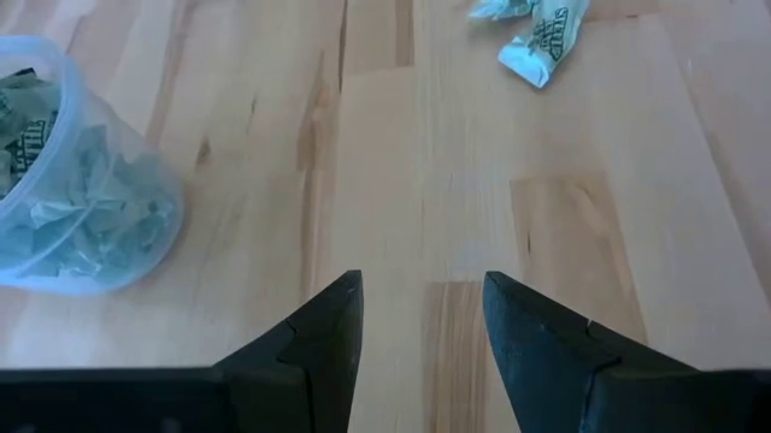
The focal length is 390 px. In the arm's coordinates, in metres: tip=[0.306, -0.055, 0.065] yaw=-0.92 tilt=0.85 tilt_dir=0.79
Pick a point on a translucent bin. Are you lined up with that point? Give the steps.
Translucent bin: pixel (92, 212)
Where the gripper would land if lowered vertically: (437, 333)
Offset right in the image ≈ -0.132 m
Offset up in the image ≈ 0.041 m
Image right, in the arm's axes = (cos(yaw), sin(yaw)) = (cos(-0.92), sin(-0.92)) = (0.606, -0.796)
Image up, in the arm's axes = (-sin(yaw), cos(yaw)) = (0.796, 0.606)
Move = offset right · image right + offset up · image up = -0.132 · (0.606, -0.796) + 0.041 · (0.796, 0.606) = (-0.047, 0.130) m
Goal = tip + move = (0.306, -0.055) + (-0.047, 0.130) = (0.259, 0.075) m
Length of the move = √((-0.047)² + 0.130²) = 0.138 m
Lined up (within 0.02 m)? 0.138 ≥ 0.02, so no
